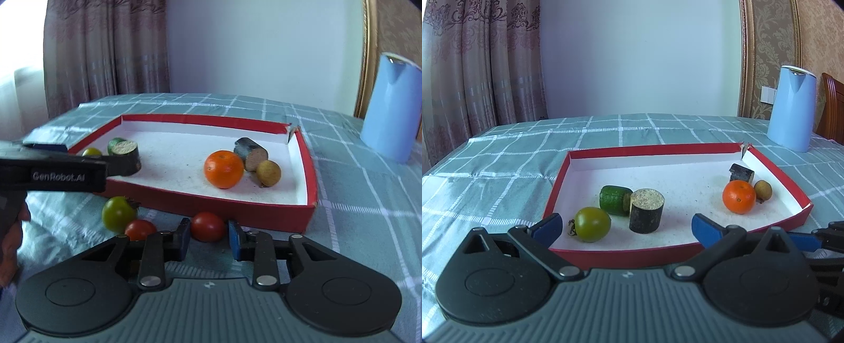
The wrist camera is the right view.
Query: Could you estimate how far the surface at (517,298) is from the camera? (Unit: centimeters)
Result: approximately 4.2 centimeters
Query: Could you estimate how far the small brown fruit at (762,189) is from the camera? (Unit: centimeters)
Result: approximately 22.0 centimeters
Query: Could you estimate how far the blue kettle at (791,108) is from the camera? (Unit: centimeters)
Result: approximately 37.4 centimeters
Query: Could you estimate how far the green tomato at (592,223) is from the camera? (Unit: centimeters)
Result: approximately 17.3 centimeters
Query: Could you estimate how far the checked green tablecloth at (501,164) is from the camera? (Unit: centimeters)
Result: approximately 33.4 centimeters
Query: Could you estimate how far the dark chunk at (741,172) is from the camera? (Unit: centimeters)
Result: approximately 23.9 centimeters
